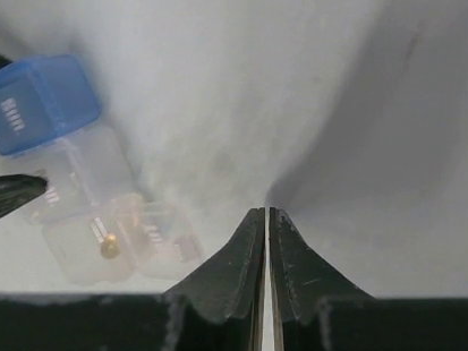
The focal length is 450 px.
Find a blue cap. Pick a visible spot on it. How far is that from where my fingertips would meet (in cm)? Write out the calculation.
Where the fingertips would meet: pixel (266, 215), depth ≈ 14.9 cm
Blue cap: pixel (40, 97), depth ≈ 14.4 cm
Forward = object depth - fingertip depth = 14.4 - 14.9 = -0.5 cm
Right of the fingertips ≈ -7.4 cm
Down from the fingertips ≈ -3.9 cm
Total distance = √(forward² + right² + down²) = √((-0.5)² + (-7.4)² + (-3.9)²) = 8.4 cm
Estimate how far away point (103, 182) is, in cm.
15.7
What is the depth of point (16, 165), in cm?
15.9
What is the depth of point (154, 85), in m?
0.153
